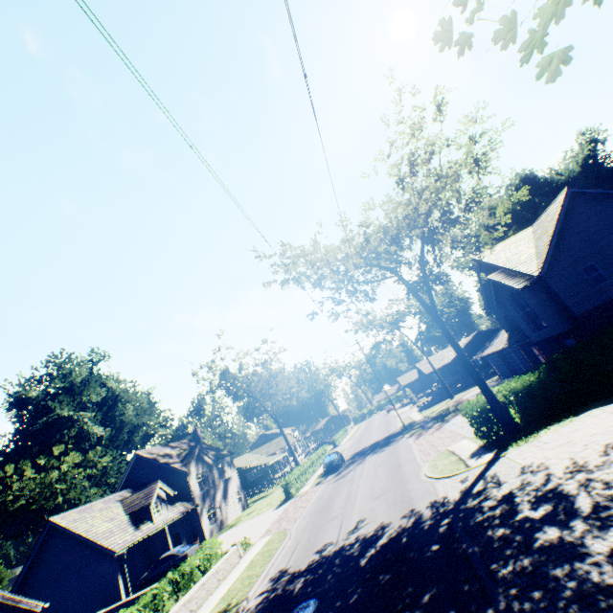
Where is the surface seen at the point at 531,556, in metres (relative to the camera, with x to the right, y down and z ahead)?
(5.23, 5.81, 7.14)

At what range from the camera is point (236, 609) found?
1208cm

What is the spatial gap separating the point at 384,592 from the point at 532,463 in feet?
24.6

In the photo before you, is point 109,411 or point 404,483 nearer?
point 404,483

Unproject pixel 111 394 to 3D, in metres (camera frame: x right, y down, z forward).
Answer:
(-38.51, 17.32, 60.56)

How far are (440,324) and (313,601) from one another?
46.9ft

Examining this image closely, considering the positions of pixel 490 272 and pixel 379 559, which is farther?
pixel 490 272

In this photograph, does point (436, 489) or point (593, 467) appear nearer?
point (593, 467)

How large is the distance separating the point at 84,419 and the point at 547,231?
66416 millimetres

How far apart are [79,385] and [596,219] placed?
70909 mm

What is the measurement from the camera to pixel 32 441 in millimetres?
56000

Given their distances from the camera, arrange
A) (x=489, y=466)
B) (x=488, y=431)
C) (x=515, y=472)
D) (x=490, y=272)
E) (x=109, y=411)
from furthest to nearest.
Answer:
(x=109, y=411) > (x=490, y=272) > (x=488, y=431) > (x=489, y=466) > (x=515, y=472)

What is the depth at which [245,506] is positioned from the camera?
39688 mm

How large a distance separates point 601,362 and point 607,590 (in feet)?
48.5

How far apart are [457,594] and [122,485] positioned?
3881 centimetres

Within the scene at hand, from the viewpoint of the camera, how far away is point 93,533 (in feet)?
77.3

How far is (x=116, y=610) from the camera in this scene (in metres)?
19.6

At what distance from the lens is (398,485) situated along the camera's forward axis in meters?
17.4

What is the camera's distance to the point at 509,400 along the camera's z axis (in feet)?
54.3

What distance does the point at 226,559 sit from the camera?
57.6 feet

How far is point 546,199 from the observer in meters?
51.7

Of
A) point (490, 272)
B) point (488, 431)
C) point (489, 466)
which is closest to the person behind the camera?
point (489, 466)

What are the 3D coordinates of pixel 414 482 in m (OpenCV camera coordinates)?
(5.83, 9.51, 16.58)
